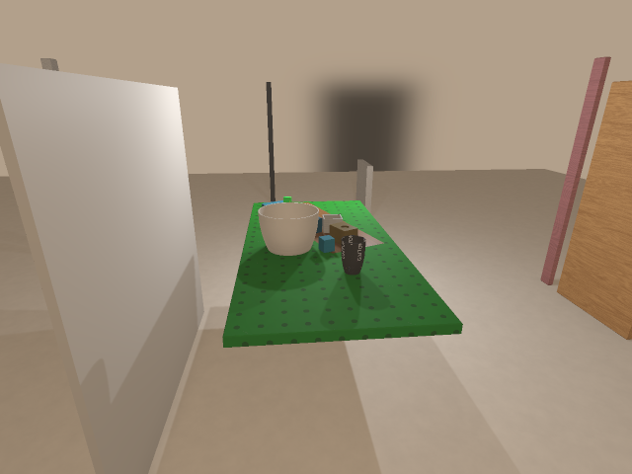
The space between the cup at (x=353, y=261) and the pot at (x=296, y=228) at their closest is 14.0cm.
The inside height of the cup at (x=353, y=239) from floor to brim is 9.9cm.
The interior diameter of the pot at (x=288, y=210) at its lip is 19.3cm.
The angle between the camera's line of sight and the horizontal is 20 degrees.
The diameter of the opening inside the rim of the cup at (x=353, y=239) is 6.6cm.
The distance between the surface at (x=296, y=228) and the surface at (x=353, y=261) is 21.5cm.
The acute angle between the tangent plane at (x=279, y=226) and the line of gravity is 4 degrees.
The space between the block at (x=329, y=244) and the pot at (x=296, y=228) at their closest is 1.2cm.
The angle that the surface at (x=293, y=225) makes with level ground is 87 degrees.
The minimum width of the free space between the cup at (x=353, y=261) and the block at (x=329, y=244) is 12.6cm.
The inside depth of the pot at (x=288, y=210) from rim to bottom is 12.7cm.
